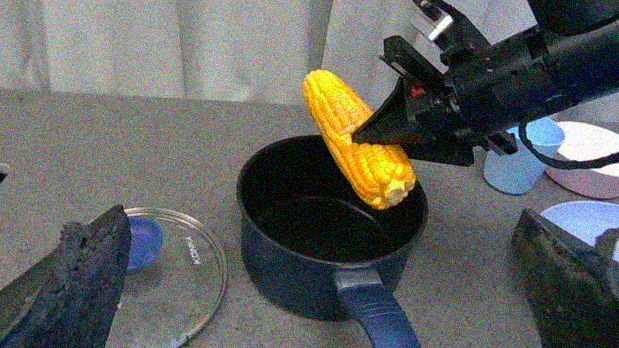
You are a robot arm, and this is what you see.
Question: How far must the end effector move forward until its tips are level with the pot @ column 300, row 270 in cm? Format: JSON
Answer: {"value_cm": 17.6}

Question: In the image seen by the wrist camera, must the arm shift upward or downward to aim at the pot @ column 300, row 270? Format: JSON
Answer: {"value": "down"}

